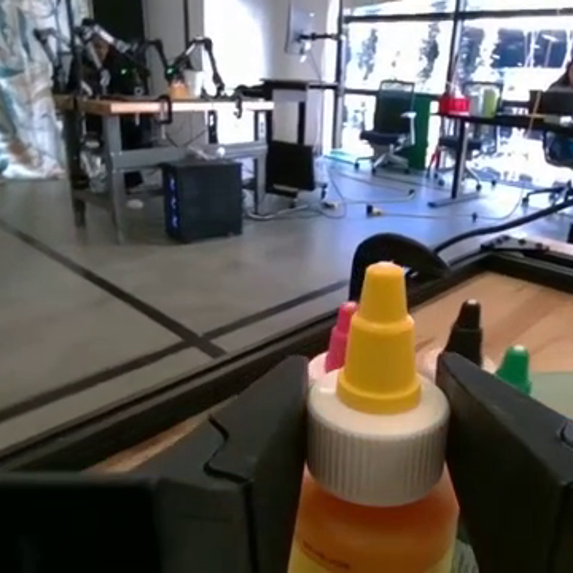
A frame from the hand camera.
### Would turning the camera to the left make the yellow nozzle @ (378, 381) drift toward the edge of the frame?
yes

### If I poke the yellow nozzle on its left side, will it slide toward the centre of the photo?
no

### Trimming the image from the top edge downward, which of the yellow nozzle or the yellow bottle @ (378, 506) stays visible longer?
the yellow bottle

